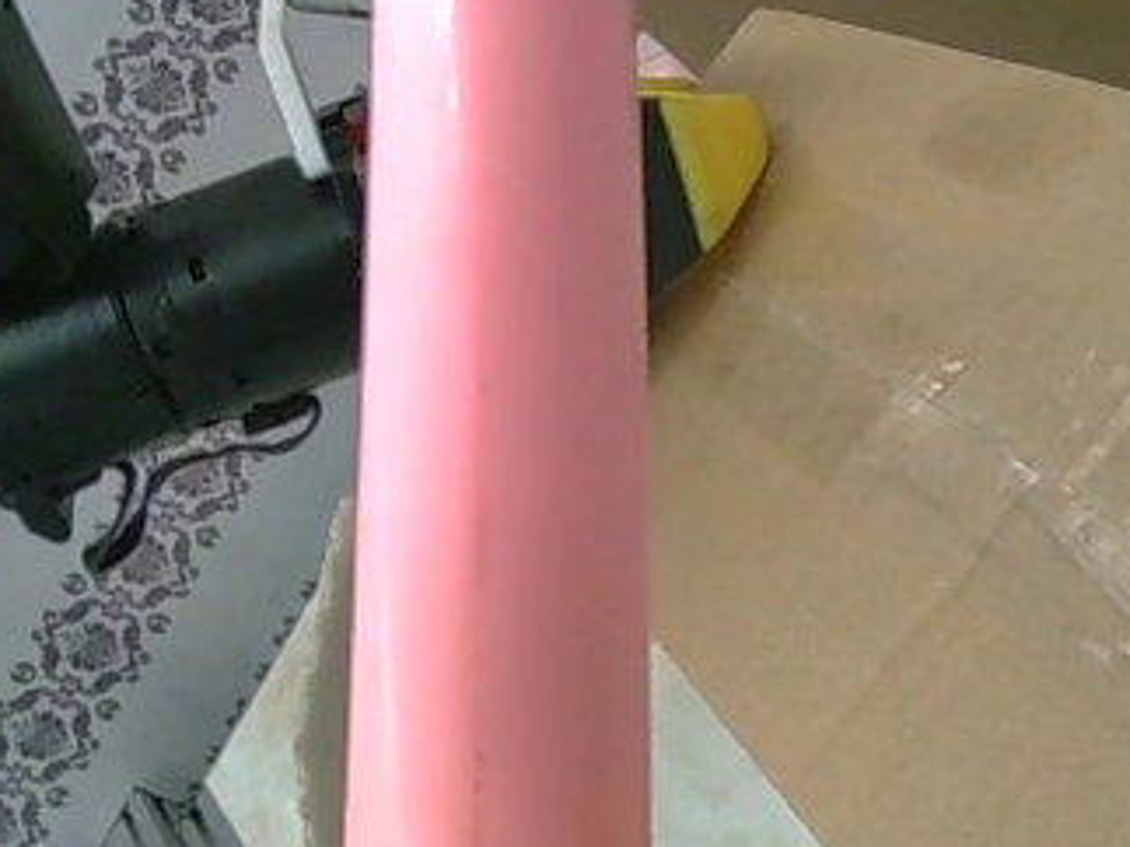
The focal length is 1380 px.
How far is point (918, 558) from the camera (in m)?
0.23
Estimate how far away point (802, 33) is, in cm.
33.3
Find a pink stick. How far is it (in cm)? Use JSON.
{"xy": [498, 796], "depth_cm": 5.6}
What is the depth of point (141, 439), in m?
0.34
